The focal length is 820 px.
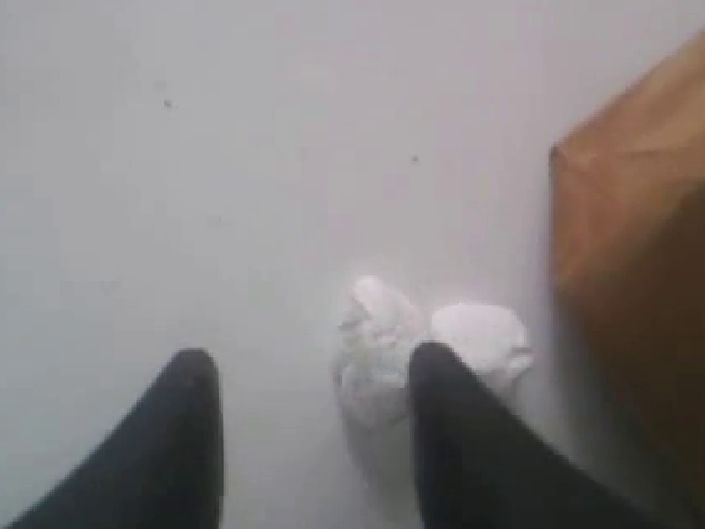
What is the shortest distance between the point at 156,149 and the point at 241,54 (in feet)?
0.088

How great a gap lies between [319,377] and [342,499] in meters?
0.026

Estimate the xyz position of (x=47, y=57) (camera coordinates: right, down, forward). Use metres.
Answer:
(-0.059, -0.040, 0.154)

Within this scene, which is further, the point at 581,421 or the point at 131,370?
the point at 581,421

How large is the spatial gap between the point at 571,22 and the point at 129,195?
109 millimetres

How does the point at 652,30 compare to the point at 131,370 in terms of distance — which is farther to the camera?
the point at 652,30

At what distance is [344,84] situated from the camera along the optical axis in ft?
0.573

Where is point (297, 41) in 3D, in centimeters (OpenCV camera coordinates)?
(-1.2, -4.7, 17.1)

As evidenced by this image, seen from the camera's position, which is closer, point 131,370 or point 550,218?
point 131,370

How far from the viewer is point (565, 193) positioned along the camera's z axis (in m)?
0.186

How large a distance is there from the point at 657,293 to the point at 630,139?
0.127 ft

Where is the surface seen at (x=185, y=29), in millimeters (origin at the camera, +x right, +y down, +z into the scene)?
(-34, -48, 163)

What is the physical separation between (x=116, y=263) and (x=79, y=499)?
8.5 centimetres

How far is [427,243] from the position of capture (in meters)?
0.182

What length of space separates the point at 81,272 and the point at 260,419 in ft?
0.154

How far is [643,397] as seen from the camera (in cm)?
17.7

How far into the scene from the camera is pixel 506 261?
189 mm

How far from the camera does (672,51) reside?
20.1cm

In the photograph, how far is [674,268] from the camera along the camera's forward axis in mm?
156

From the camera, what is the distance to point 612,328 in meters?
0.176

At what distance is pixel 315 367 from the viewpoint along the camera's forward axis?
0.574 feet
